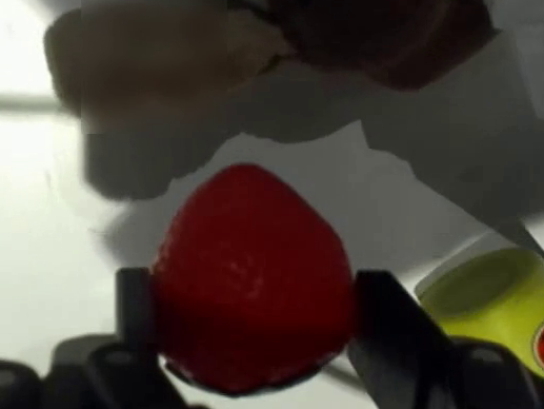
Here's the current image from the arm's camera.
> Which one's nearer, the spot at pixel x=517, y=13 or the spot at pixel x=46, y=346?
The spot at pixel x=517, y=13.
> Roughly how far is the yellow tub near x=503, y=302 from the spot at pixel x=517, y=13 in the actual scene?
About 82 millimetres.
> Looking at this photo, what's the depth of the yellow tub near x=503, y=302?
About 235 millimetres.
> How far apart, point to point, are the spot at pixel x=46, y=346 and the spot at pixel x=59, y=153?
About 68 millimetres.
